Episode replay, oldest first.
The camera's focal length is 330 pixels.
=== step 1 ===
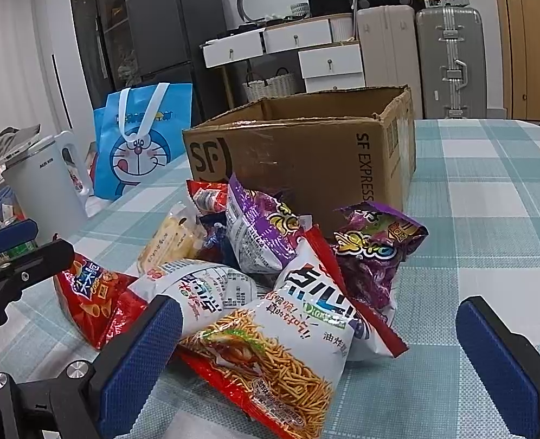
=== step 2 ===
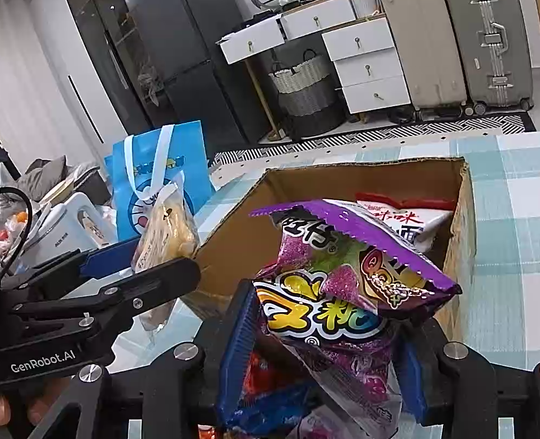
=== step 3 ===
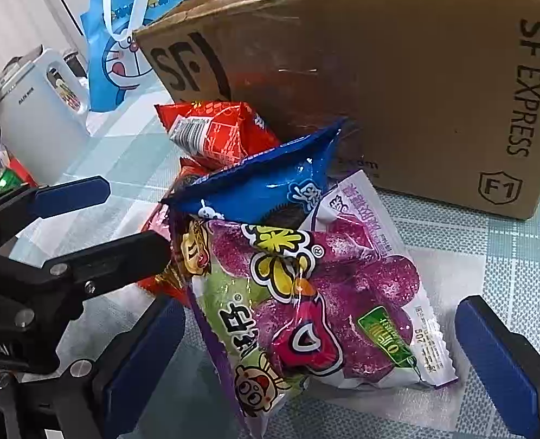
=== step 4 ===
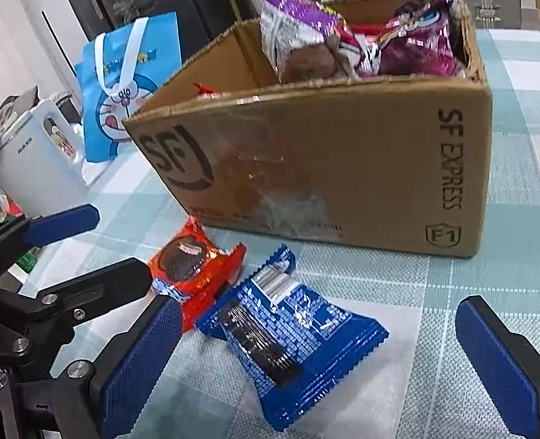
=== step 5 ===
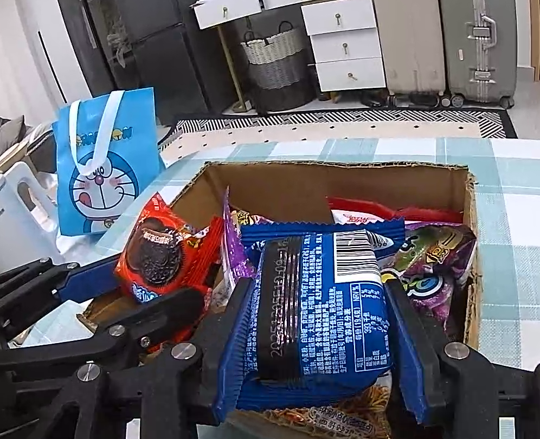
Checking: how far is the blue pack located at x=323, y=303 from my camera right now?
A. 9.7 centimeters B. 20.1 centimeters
A.
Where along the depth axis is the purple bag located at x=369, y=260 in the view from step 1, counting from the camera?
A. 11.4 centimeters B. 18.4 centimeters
B.
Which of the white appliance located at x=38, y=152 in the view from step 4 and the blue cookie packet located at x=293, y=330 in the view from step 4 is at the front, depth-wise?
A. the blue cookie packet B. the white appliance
A.
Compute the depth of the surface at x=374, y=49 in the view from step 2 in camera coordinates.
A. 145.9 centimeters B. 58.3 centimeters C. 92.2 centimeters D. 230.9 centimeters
A.
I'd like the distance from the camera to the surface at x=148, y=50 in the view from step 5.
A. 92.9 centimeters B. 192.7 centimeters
B.
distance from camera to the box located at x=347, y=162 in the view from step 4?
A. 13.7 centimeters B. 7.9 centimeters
A.
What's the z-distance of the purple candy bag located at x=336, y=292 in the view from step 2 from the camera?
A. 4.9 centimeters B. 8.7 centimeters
B.
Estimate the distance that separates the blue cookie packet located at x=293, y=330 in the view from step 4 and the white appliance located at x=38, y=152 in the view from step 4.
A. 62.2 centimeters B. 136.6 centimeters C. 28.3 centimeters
A.
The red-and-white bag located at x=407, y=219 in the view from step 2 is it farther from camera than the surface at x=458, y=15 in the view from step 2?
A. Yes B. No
B.
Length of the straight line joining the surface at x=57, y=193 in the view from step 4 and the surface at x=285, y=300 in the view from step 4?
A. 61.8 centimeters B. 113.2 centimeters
A.
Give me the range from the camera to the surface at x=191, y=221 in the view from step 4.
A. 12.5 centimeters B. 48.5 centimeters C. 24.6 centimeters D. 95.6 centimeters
C.
